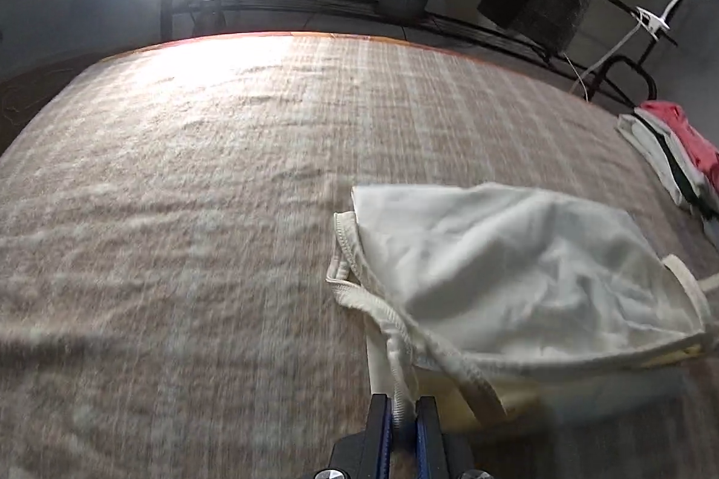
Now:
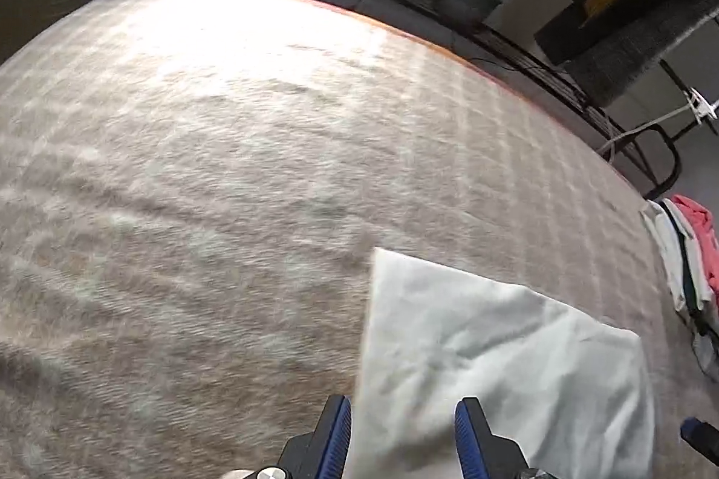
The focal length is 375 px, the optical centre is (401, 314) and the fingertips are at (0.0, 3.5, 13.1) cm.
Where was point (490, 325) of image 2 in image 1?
[470, 210]
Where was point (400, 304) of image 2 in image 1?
[383, 212]
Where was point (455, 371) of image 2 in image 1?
[448, 243]
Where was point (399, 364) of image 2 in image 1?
[394, 247]
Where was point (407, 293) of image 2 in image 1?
[387, 203]
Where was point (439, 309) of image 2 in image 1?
[420, 208]
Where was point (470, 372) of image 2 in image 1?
[462, 242]
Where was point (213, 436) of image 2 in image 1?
[236, 356]
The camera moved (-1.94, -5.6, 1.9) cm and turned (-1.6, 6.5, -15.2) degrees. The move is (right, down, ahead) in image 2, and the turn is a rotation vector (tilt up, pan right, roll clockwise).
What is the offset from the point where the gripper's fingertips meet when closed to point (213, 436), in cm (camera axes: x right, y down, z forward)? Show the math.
Match in image 1: (236, 356)
Lens distortion: too large to triangulate
Estimated depth ~ 12.9 cm
Right of the camera ~ -7.5 cm
Down from the camera ~ 4.9 cm
From the fingertips = (right, down, depth) - fingertips = (-7.5, 4.9, 12.9) - (0.0, 3.5, 13.1) = (-7.5, 1.4, -0.2) cm
Would the fingertips close on that exact spot? no
